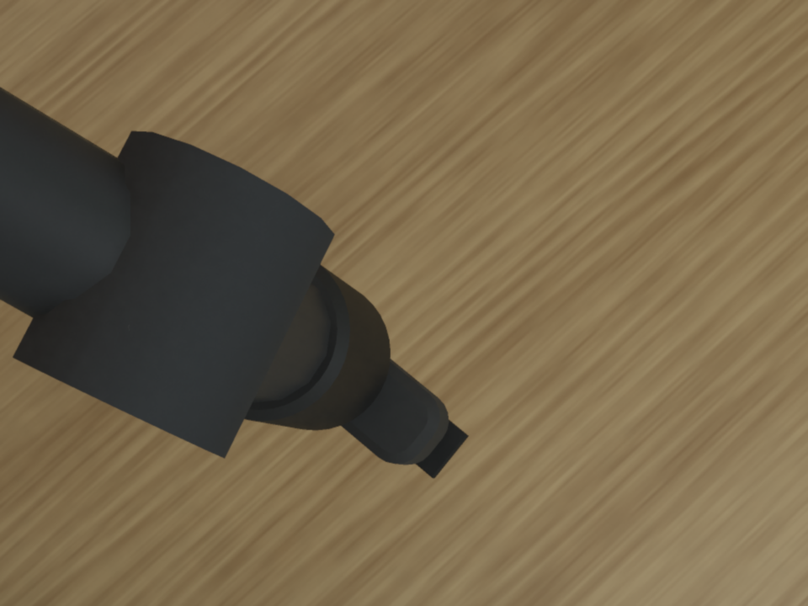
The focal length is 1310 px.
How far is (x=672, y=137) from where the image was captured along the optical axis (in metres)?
0.694

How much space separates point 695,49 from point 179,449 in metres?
0.345

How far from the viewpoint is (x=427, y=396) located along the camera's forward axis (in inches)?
17.14

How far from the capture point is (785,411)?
2.197 feet

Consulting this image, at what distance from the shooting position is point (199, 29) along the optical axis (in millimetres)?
705

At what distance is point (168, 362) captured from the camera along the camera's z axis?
10.91 inches

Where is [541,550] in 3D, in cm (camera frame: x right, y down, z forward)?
(6.9, 12.4, 65.8)

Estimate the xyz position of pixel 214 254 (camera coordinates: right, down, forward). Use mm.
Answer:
(-41, -10, 280)

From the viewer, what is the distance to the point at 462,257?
0.683 meters

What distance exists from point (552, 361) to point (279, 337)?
0.390m

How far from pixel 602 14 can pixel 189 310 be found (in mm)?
480

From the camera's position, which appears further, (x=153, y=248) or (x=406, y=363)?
(x=406, y=363)

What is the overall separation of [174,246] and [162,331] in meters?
0.018

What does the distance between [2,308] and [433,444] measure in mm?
322

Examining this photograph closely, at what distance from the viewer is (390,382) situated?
435mm

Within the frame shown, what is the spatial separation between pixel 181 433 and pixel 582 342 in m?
0.420

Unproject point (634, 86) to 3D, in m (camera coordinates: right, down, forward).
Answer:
(0.123, -0.116, 0.699)

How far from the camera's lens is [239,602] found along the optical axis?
2.145 feet

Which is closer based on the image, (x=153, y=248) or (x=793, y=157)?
(x=153, y=248)

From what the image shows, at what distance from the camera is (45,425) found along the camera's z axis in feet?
2.194
